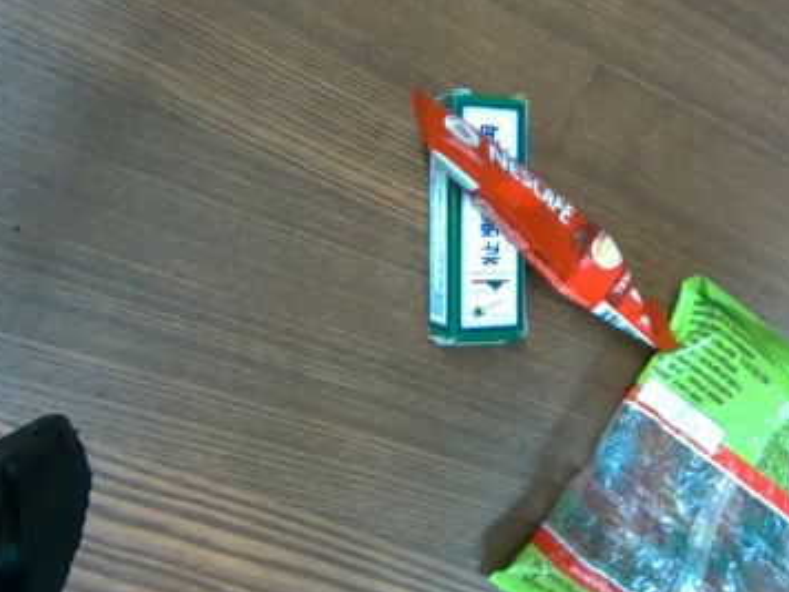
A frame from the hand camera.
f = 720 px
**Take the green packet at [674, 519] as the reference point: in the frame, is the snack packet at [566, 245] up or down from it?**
up

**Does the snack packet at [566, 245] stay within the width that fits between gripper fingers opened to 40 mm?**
yes

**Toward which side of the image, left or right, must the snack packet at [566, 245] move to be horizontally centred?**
left

